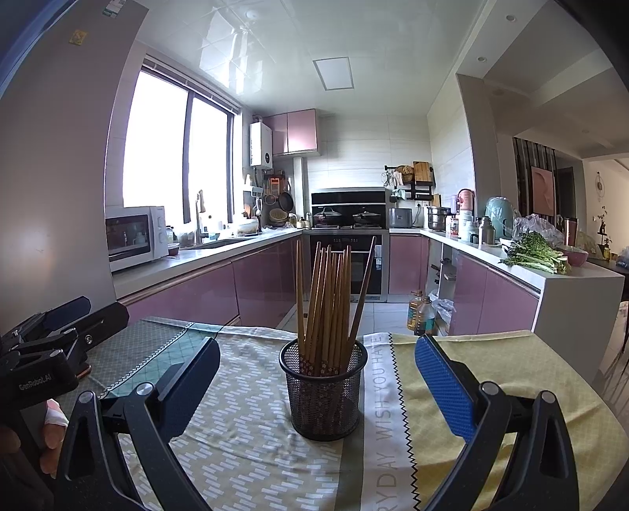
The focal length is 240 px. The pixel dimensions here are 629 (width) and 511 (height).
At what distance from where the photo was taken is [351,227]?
2546mm

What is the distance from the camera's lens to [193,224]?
1589 millimetres

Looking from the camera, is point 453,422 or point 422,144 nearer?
point 453,422

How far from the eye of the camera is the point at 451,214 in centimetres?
186.5

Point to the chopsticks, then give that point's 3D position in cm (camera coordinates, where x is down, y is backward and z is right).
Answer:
(328,303), at (3.6, -28.1, 1.4)

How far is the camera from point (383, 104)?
7.366ft

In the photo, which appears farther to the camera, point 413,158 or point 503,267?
point 413,158

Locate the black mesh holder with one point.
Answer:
(323, 389)

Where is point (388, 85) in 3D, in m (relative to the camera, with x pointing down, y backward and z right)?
(-1.871, -1.804, 0.725)

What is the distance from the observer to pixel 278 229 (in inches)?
103.58

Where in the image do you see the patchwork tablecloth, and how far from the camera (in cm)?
[244,444], 21.2 cm

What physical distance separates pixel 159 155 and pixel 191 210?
56.5 cm

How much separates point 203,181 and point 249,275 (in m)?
1.17

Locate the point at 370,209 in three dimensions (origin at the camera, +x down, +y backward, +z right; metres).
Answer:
(-0.717, -2.662, 0.618)

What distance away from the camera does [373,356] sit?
381 mm

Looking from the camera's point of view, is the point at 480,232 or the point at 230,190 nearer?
the point at 480,232

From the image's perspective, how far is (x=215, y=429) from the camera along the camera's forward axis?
23.0 cm

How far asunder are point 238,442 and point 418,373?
10.61 inches

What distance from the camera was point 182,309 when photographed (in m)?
0.86

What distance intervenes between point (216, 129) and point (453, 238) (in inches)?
93.59
